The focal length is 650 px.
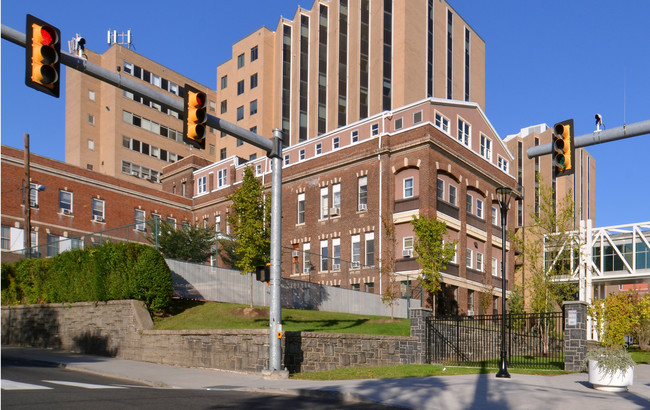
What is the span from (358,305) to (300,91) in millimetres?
38663

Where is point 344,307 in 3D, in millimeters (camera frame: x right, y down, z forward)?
(1146, 6022, 37938)

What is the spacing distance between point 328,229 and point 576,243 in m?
20.5

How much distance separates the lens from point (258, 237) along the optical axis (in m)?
29.3

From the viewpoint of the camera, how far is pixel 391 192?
4519 centimetres

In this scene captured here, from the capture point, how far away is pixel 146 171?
258ft

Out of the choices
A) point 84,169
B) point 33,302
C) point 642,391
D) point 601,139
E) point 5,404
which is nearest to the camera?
point 5,404

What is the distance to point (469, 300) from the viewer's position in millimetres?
47812

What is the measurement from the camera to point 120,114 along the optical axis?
252 ft

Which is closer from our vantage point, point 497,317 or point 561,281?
point 497,317

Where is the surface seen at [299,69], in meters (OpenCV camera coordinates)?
(-2.86, -15.21, 72.50)

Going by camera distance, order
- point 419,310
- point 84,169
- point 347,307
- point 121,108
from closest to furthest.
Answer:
1. point 419,310
2. point 347,307
3. point 84,169
4. point 121,108

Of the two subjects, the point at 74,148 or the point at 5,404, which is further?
the point at 74,148

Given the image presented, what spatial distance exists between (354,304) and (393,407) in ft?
82.9

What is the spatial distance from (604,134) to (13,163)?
1840 inches

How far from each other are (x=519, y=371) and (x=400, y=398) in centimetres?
944

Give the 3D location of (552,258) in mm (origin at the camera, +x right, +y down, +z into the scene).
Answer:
(11373, 2675, 32281)

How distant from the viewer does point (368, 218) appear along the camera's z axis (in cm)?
4625

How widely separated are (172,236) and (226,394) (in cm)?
1681

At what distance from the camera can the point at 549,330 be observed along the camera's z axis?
3128 centimetres

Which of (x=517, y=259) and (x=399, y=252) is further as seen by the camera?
(x=517, y=259)

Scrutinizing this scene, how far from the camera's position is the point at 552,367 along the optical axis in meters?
23.3

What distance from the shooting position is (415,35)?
217 feet
